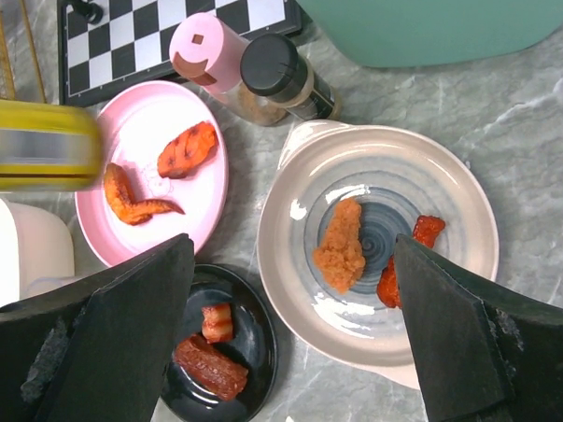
If x-coordinates increased from the right edge toward the left edge, would the yellow bottle located at column 50, row 142 have a lower x-coordinate than the pink-lidded jar? -> no
Would a robot be mistaken if it reported that the yellow bottle located at column 50, row 142 appears left of the pink-lidded jar in the camera image? -> no
Moving straight at a fixed speed, which of the pink-lidded jar or the yellow bottle located at column 50, row 142 would take the camera more seconds to touch? -> the pink-lidded jar
